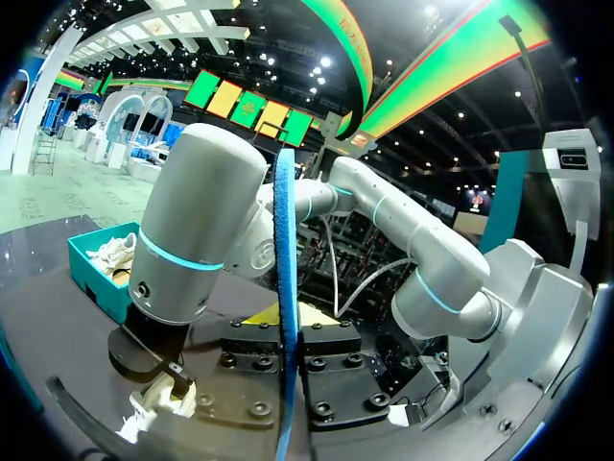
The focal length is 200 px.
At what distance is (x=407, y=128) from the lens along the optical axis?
481.5 centimetres

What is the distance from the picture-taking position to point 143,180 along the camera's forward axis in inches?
149.88

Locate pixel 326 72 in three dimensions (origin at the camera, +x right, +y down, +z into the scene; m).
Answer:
(0.699, -4.154, 4.153)

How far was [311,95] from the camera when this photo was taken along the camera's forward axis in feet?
18.129

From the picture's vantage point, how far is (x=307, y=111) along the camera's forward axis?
6.149 meters

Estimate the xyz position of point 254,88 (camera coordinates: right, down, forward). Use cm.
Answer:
(-153.9, -477.6, 555.8)

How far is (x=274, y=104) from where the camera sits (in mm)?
5803

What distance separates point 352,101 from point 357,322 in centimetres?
470.5

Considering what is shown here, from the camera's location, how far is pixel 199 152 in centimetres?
13.0

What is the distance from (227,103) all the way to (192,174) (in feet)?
23.559

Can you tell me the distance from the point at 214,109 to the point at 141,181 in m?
3.426

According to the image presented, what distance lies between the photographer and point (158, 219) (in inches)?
5.22

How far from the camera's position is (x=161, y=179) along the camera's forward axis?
13.4 centimetres

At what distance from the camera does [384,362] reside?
1.743 metres

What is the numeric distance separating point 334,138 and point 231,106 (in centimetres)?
359.9

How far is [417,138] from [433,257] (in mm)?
6510

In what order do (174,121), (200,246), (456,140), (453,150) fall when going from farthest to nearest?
(174,121) → (453,150) → (456,140) → (200,246)

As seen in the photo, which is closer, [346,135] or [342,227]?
[342,227]

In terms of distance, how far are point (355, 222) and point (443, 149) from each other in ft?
16.051

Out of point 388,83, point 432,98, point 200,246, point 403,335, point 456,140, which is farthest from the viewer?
point 456,140

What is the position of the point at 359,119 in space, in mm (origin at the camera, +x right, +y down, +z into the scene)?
(1547, -2890, 4607)

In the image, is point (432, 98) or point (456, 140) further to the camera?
point (456, 140)
